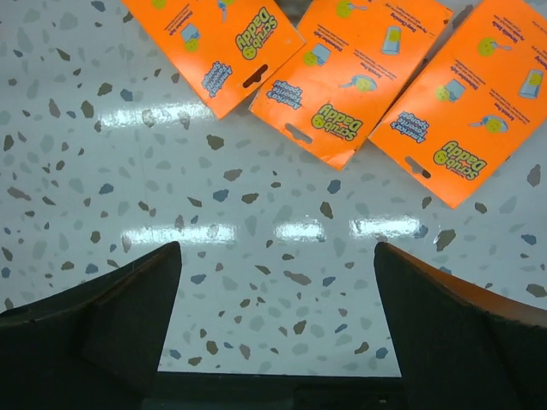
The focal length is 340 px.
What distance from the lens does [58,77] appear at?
0.369 metres

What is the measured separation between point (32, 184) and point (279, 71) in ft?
1.052

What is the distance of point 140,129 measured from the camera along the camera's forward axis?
0.366 m

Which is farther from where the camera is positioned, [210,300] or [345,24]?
[210,300]

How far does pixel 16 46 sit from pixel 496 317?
19.02 inches

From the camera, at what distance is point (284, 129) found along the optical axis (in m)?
0.302

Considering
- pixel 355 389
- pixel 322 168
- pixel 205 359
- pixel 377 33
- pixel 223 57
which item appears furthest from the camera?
pixel 205 359

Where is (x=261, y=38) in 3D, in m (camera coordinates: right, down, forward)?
(-0.010, -0.142, 0.289)

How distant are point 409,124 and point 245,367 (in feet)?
1.065

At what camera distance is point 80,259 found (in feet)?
1.337

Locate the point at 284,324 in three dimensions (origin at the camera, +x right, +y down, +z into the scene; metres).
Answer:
(0.013, 0.137, 0.383)

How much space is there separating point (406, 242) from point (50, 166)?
1.331ft

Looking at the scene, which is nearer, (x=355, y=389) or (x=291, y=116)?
(x=291, y=116)

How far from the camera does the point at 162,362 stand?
0.417m

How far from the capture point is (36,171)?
15.53 inches

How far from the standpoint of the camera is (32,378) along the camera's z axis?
0.061 metres

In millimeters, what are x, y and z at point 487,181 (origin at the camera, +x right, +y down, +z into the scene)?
(209, -23, 323)

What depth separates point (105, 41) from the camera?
354 mm

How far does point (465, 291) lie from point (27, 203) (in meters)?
0.469

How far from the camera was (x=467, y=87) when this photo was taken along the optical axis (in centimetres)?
27.2

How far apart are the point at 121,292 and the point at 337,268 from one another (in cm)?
29.4

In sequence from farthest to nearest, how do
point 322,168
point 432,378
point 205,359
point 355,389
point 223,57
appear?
point 205,359, point 355,389, point 322,168, point 223,57, point 432,378

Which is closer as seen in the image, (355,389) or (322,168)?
(322,168)
